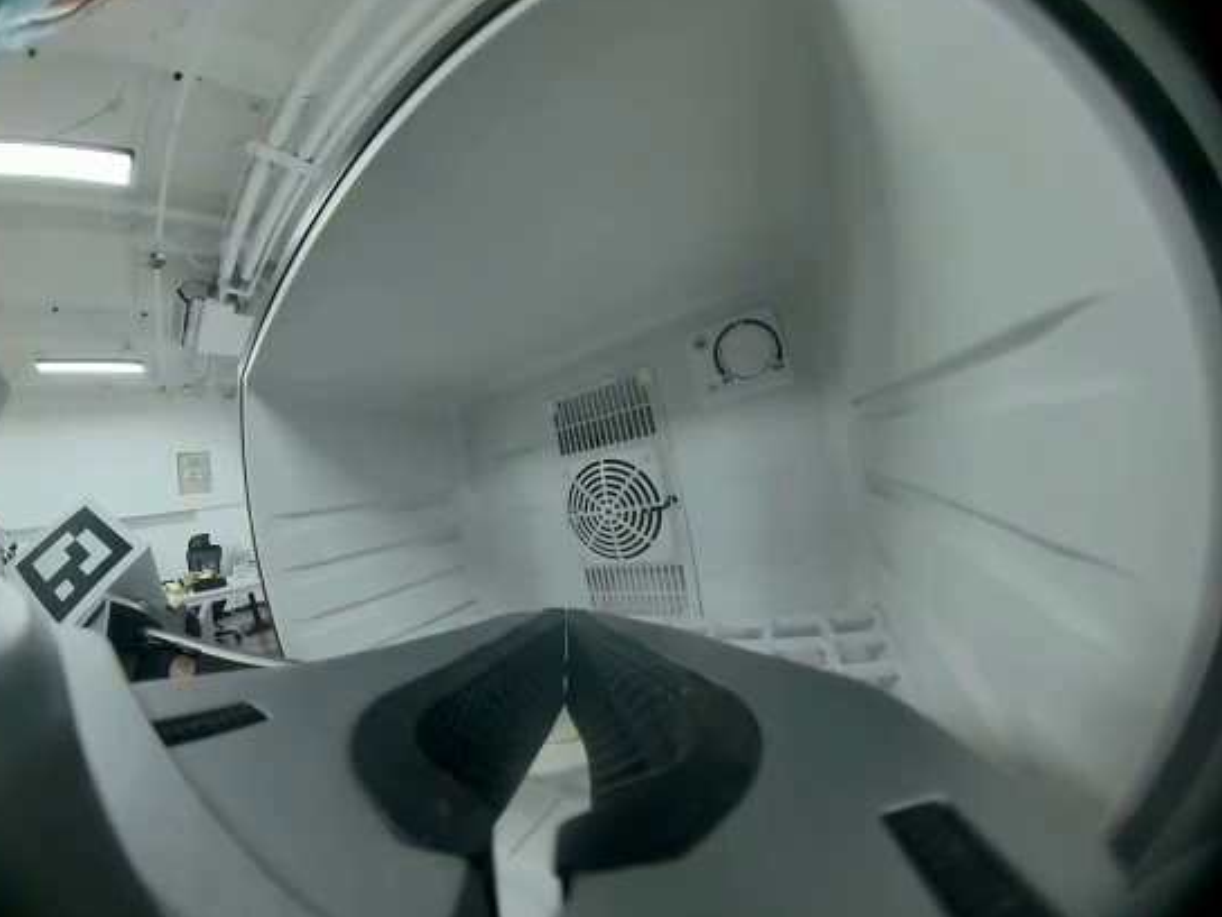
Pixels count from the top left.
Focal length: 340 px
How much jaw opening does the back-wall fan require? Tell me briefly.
The estimated width of the back-wall fan is 8.3 cm.

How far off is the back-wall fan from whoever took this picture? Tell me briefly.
Relative to the camera, the back-wall fan sits at a depth of 25.9 cm.

